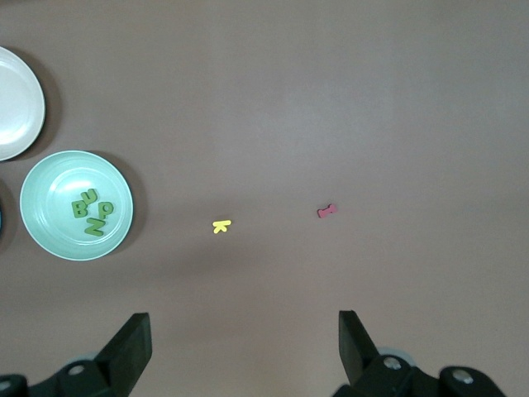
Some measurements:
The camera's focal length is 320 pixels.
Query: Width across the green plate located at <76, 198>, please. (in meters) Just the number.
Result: 0.196
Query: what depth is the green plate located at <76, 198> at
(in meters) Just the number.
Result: 0.584
